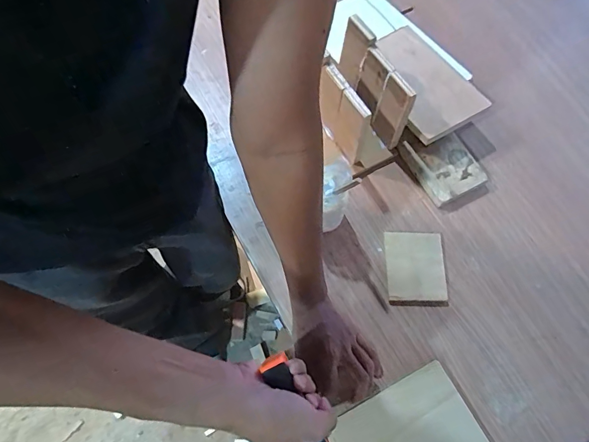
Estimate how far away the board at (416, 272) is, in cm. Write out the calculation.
Edge pixels: (416, 232), (416, 305)
Actual size ≈ 11.0 cm
Size in pixels = 305 − 232 = 73 px
Focal length ≈ 390 px
Distance from the camera = focal length × actual size / size in pixels = 390 × 11.0 / 73 = 58.8 cm
